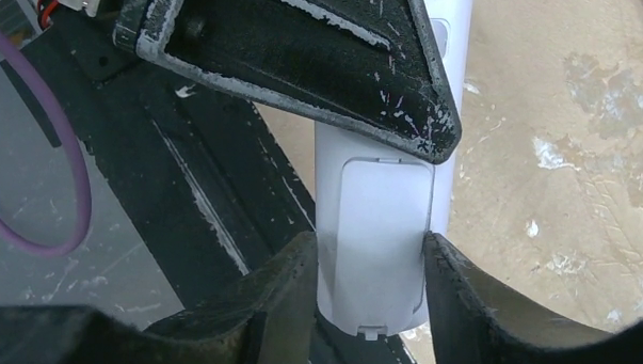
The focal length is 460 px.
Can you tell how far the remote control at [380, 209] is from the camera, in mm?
140 mm

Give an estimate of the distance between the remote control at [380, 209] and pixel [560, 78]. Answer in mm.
197 mm

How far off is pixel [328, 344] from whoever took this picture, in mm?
305 mm

